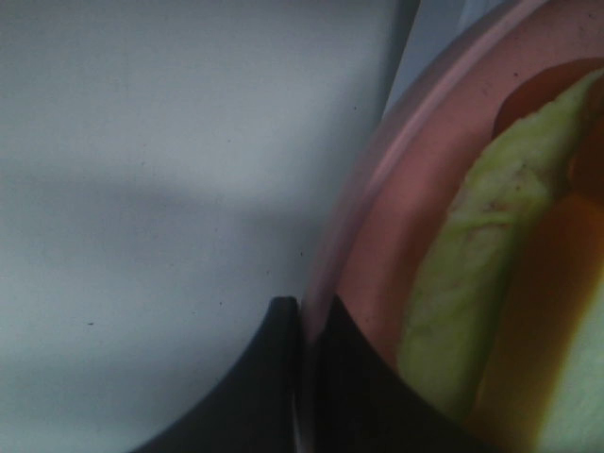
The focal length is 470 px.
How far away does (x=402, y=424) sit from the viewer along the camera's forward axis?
0.216 feet

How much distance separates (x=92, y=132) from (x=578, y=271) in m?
0.155

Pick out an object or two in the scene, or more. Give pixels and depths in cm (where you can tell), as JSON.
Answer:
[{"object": "sandwich", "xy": [462, 284], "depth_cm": 11.7}, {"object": "round pink plate", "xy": [377, 189]}]

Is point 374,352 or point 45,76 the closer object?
point 374,352

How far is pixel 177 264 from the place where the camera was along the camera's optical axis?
18.9 centimetres

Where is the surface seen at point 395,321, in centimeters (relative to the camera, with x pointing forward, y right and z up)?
(12.4, 2.5, -3.0)

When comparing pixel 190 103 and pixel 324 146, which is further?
pixel 324 146

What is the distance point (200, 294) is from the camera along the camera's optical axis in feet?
0.642

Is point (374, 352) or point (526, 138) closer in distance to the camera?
point (374, 352)

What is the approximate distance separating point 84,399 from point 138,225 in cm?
7.2

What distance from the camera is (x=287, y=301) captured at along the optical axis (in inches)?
4.39

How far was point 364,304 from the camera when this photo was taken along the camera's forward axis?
0.396 feet

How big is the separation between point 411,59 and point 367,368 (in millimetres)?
129

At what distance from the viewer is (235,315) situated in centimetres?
20.4

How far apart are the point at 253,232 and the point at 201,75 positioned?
0.217 feet

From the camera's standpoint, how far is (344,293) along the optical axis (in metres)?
0.118

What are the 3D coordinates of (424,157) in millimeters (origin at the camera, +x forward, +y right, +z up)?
(116, 30, 13)

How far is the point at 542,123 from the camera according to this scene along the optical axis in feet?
0.376
